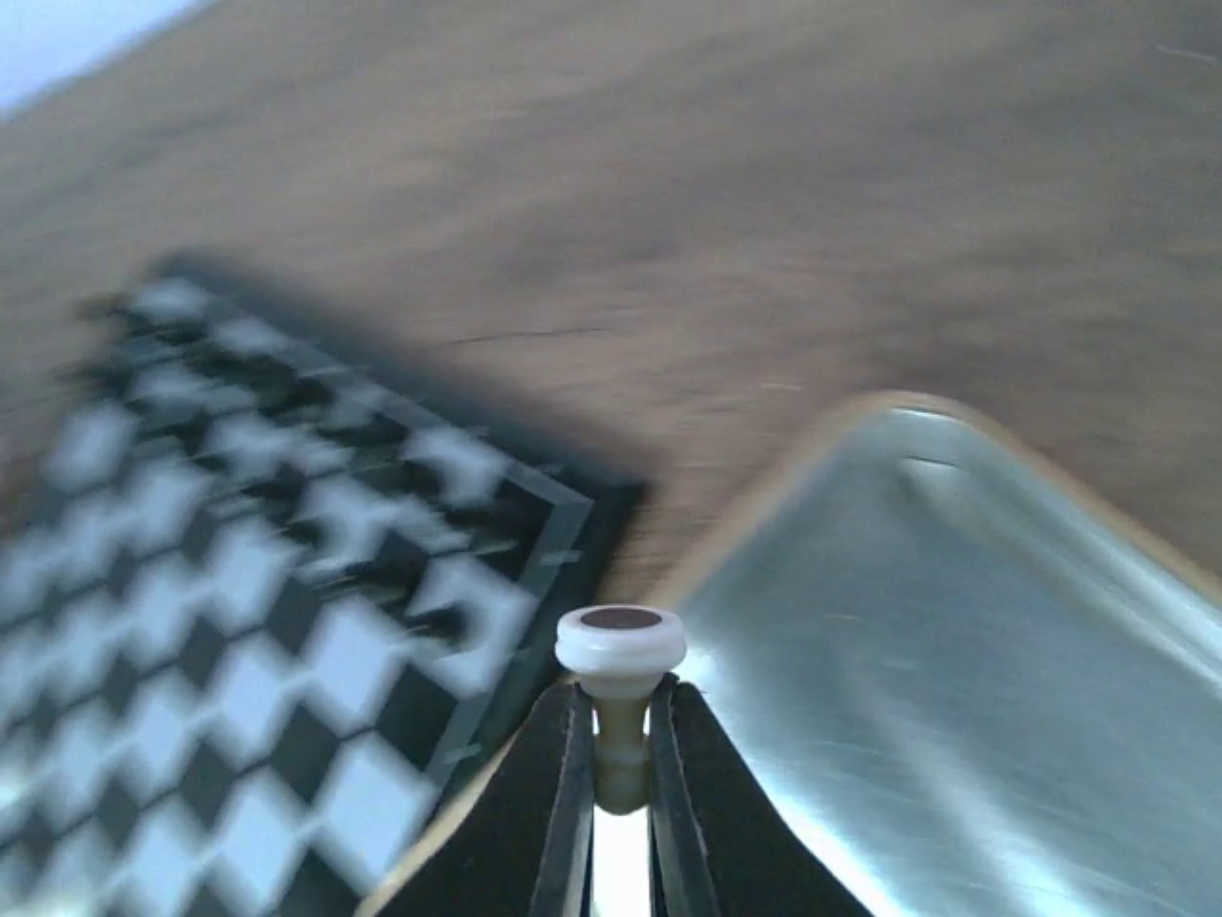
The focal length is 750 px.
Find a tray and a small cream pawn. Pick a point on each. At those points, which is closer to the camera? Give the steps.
Tray: pixel (961, 669), depth: about 18.0 cm
Small cream pawn: pixel (617, 648), depth: about 8.4 cm
Comparison: 8.4 < 18.0
Closer: small cream pawn
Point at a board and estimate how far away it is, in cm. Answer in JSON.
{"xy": [294, 564], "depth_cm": 26.0}
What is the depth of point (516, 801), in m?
0.064
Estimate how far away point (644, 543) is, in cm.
22.4
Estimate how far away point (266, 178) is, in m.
0.356
